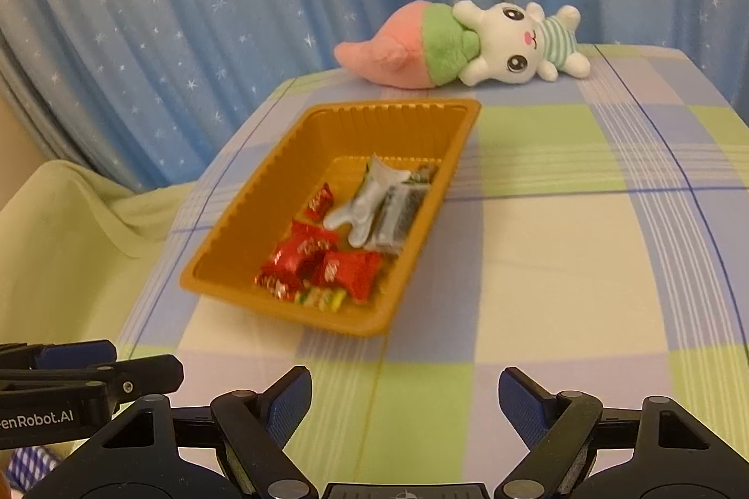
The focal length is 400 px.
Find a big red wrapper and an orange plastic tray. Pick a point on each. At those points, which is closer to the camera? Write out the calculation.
Big red wrapper: at (297, 257), depth ≈ 33.6 cm
Orange plastic tray: at (330, 145), depth ≈ 46.0 cm
Compare the depths: 33.6 < 46.0
Answer: big red wrapper
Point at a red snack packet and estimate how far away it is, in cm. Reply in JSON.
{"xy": [351, 271], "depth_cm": 33.1}
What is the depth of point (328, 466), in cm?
25.5
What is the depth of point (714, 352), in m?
0.226
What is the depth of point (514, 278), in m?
0.316
